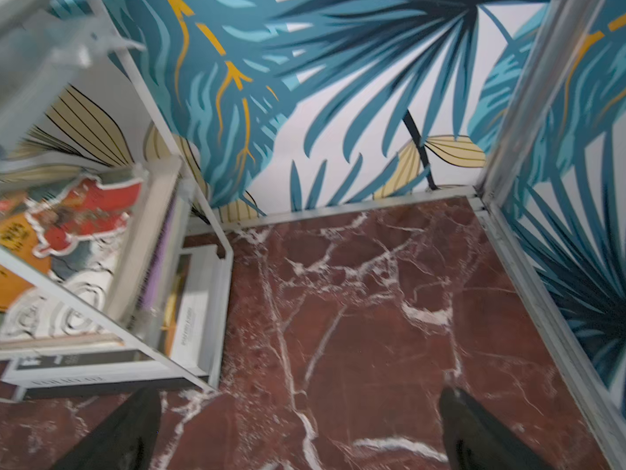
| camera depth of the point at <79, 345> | 9.3 inches |
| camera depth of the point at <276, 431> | 14.2 inches |
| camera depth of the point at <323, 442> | 13.8 inches |
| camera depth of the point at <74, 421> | 15.2 inches |
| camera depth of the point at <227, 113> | 16.8 inches |
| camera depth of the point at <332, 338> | 16.5 inches |
